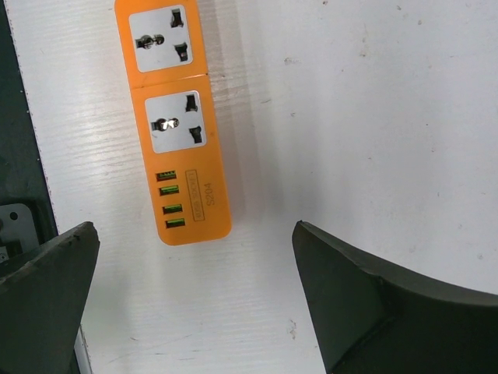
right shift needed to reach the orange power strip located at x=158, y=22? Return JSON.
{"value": false}
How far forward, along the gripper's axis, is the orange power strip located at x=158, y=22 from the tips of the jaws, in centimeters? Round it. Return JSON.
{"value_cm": 12}
